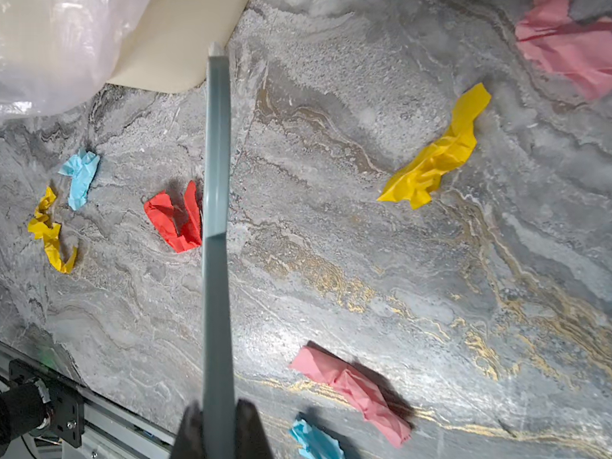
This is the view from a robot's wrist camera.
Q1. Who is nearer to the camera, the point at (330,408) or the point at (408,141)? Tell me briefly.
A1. The point at (408,141) is closer.

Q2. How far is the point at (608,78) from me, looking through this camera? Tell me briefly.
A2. Roughly 0.234 metres from the viewpoint.

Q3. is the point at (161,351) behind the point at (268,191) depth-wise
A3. yes

